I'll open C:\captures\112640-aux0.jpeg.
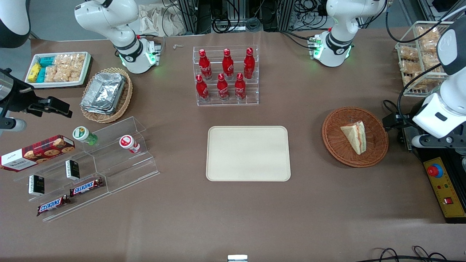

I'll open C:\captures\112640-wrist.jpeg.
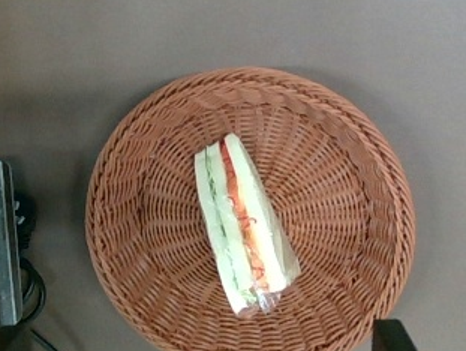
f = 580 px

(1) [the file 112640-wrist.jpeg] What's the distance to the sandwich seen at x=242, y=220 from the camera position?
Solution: 18.9 inches
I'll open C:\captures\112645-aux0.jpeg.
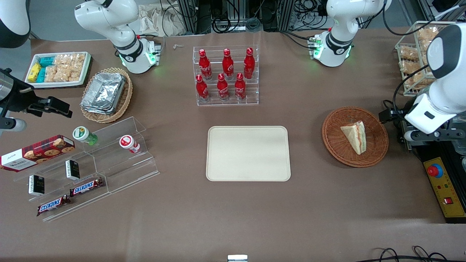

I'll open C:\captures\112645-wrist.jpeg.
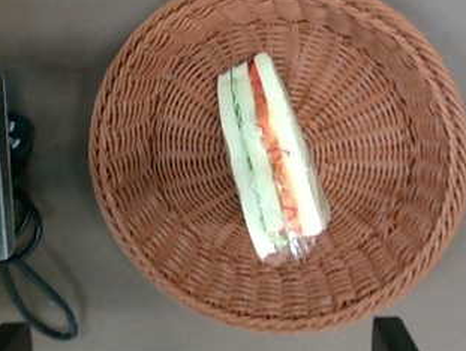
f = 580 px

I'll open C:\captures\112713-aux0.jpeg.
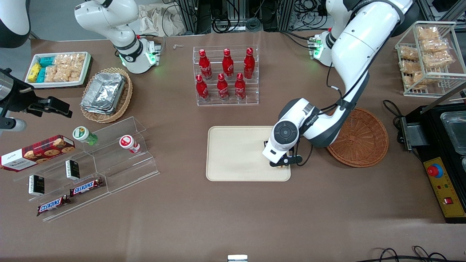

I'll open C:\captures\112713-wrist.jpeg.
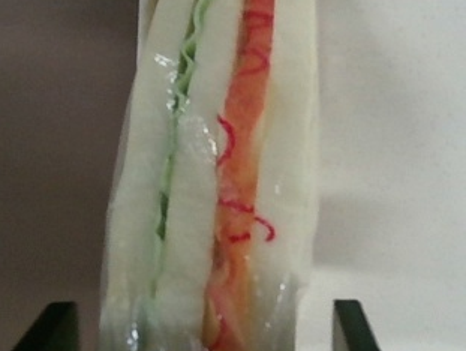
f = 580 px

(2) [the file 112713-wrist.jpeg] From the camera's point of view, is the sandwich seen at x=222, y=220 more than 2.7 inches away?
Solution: Yep
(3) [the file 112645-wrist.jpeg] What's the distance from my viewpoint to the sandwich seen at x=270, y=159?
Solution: 15.9 inches
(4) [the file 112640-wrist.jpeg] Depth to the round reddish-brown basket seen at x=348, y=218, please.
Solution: 21.5 inches
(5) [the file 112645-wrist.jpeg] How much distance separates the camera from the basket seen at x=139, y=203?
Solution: 19.7 inches
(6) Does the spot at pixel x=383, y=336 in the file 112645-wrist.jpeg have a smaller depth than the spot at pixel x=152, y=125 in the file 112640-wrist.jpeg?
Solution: Yep
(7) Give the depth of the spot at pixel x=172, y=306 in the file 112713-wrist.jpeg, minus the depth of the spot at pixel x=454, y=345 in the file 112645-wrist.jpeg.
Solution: -16.2 inches
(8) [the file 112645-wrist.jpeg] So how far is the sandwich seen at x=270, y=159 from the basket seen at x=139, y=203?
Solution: 5.7 inches
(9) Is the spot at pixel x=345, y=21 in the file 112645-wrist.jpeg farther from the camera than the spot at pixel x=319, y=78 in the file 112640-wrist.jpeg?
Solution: Nope
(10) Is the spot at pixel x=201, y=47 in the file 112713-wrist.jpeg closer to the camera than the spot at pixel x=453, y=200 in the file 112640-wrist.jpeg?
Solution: Yep
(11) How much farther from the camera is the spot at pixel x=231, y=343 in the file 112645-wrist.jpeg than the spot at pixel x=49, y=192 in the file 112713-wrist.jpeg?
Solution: 13.4 inches
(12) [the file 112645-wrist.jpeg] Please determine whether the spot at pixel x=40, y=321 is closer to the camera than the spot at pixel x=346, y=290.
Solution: Nope
